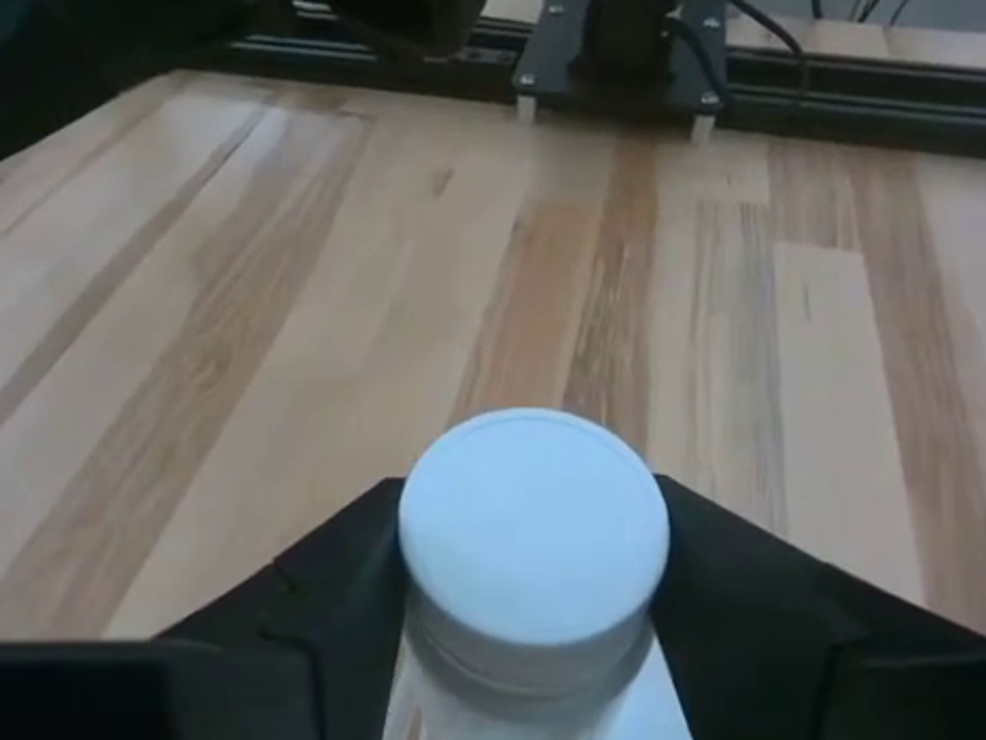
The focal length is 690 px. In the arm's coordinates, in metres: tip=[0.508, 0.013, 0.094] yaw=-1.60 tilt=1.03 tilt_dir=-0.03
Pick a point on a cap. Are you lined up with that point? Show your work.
Cap: pixel (425, 658)
Spot straight below the gripper: (523, 503)
Gap right in the picture: about -0.014 m
Gap up in the picture: about -0.024 m
Picture right, in the arm's axes = (cos(yaw), sin(yaw)) = (cos(-1.60), sin(-1.60)) = (-0.029, -1.000)
Picture up, in the arm's axes = (-sin(yaw), cos(yaw)) = (1.000, -0.029)
Move = gap right * picture right + gap up * picture up = -0.014 * (-0.029, -1.000) + (-0.024) * (1.000, -0.029) = (-0.024, 0.015) m
Target = tip + move = (0.508, 0.013) + (-0.024, 0.015) = (0.484, 0.028) m
Length of the move = sqrt((-0.024)^2 + 0.015^2) = 0.028 m
Lined up (within 0.02 m)? 0.028 >= 0.02, so no
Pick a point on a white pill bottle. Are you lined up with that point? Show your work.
White pill bottle: pixel (531, 533)
Spot straight below the gripper: (523, 503)
Gap right in the picture: about -0.001 m
Gap up in the picture: about -0.013 m
Picture right, in the arm's axes = (cos(yaw), sin(yaw)) = (cos(-1.60), sin(-1.60)) = (-0.029, -1.000)
Picture up, in the arm's axes = (-sin(yaw), cos(yaw)) = (1.000, -0.029)
Move = gap right * picture right + gap up * picture up = -0.001 * (-0.029, -1.000) + (-0.013) * (1.000, -0.029) = (-0.013, 0.001) m
Target = tip + move = (0.508, 0.013) + (-0.013, 0.001) = (0.495, 0.014) m
Length of the move = sqrt((-0.013)^2 + 0.001^2) = 0.013 m
Lined up (within 0.02 m)? 0.013 < 0.02, so yes
